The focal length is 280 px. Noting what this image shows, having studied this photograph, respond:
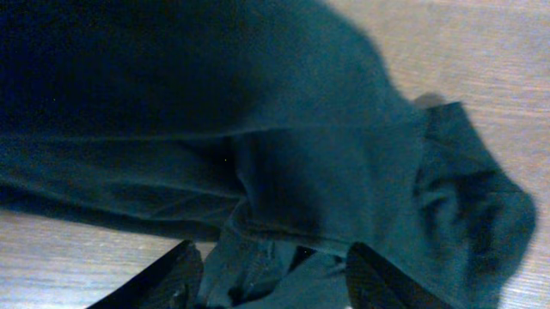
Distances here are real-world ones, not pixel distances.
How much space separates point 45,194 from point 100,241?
5.3 centimetres

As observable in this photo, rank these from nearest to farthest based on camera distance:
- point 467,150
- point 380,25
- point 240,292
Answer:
point 240,292 < point 467,150 < point 380,25

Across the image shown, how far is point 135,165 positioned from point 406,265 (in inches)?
7.96

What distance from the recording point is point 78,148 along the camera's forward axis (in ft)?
0.645

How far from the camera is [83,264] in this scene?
7.64 inches

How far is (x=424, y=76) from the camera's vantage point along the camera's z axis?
0.222m

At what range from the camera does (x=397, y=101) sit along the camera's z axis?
0.702 ft

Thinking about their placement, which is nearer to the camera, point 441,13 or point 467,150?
point 467,150

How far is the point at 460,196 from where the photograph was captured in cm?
19.9

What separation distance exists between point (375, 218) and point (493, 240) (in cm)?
7.9

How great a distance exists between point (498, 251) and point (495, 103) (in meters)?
0.112

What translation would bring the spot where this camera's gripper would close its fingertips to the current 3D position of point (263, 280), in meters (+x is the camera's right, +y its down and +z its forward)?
(-0.006, 0.049, 0.090)

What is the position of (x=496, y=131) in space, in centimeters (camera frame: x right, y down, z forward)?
(17.1, -1.7, 21.1)

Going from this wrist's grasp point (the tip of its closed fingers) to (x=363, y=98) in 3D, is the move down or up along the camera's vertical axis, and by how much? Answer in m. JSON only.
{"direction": "up", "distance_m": 0.078}

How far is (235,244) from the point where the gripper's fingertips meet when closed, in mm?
99

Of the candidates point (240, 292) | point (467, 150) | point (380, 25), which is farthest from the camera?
point (380, 25)

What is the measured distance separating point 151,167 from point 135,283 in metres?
0.145

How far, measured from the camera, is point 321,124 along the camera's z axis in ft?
0.696

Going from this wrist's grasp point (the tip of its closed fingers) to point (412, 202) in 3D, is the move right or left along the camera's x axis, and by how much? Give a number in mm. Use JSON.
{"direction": "right", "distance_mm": 101}

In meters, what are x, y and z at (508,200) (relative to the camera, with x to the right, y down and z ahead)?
(0.166, 0.033, 0.195)

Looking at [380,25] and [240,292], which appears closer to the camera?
[240,292]

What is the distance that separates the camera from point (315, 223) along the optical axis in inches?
7.56

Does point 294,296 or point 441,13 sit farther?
point 441,13

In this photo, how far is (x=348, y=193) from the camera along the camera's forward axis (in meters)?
0.200

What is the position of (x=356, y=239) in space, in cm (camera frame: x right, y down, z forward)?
(5.8, 6.0, 19.4)

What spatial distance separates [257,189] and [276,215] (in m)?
0.022

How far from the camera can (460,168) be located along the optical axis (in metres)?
0.205
